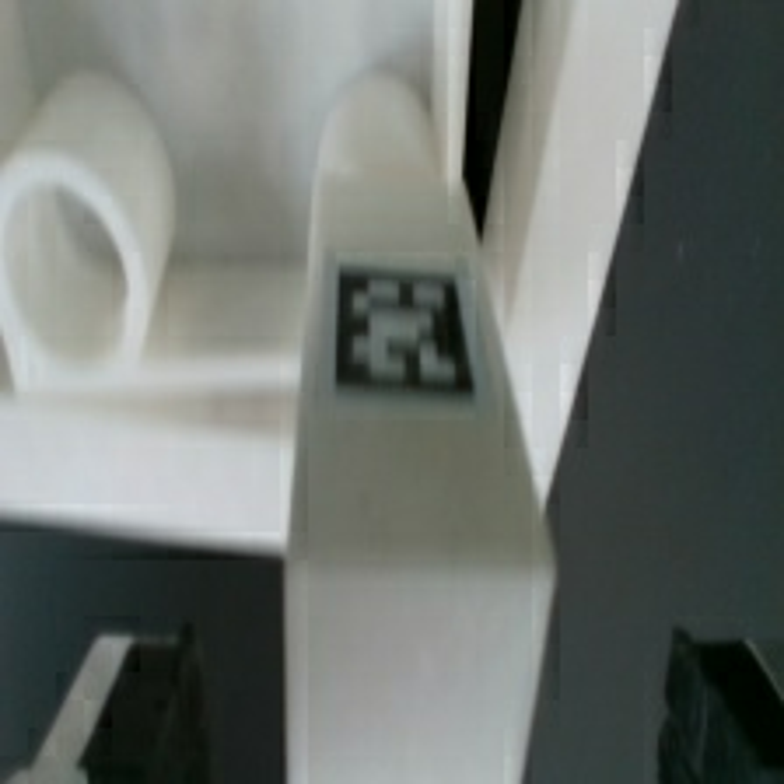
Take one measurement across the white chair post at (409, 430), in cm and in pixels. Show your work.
Real size ≈ 3.0 cm
Edge pixels: (299, 430), (519, 430)
Size in the image = 519 − 299 = 220 px
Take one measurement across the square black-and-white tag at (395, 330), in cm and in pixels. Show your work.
Real size ≈ 1.9 cm
Edge pixels: (338, 327), (464, 334)
Size in the image = √((464 − 338)² + (334 − 327)²) = 126 px
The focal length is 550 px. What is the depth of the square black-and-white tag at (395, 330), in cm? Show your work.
Depth = focal length × real size / size in the image = 550 × 1.9 / 126 = 8.3 cm
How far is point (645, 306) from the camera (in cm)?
17.0
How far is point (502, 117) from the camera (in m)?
0.146
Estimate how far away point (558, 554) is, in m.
0.203
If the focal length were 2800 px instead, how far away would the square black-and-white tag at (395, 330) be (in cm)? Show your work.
Depth = focal length × real size / size in the image = 2800 × 1.9 / 126 = 42.2 cm
